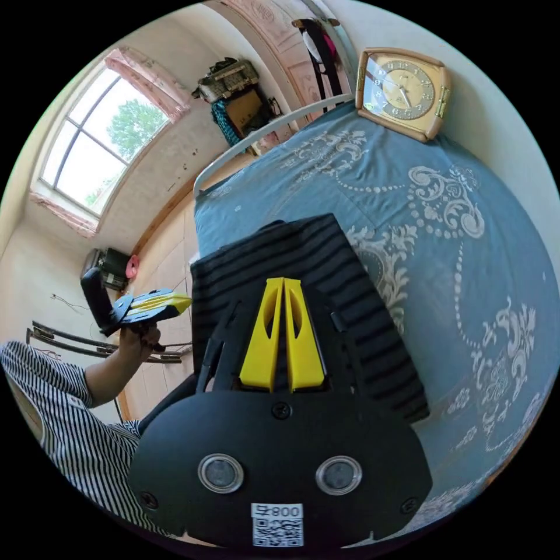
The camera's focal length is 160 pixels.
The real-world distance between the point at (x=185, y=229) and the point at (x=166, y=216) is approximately four feet.
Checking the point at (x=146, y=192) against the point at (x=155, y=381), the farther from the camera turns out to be the point at (x=146, y=192).
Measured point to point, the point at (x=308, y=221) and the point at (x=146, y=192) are twelve feet apart.
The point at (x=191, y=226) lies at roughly seven feet from the camera.
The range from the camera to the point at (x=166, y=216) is nine feet.
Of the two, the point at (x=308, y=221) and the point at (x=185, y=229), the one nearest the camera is the point at (x=308, y=221).
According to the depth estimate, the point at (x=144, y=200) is seven feet from the camera.
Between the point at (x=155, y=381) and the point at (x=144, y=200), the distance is ten feet.
